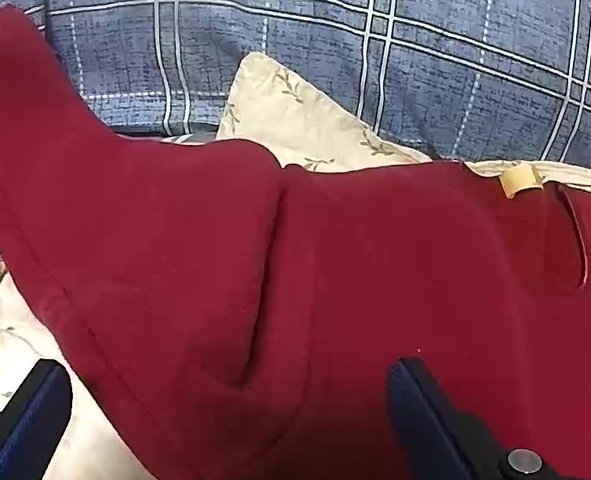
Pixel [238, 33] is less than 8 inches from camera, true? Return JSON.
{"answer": false}
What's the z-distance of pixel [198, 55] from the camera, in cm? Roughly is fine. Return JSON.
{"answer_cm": 30}
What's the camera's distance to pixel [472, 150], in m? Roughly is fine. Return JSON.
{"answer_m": 0.33}
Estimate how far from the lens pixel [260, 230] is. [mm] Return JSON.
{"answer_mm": 190}
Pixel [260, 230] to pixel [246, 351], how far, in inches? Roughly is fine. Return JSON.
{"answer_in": 2}
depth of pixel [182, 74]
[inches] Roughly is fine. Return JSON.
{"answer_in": 12}
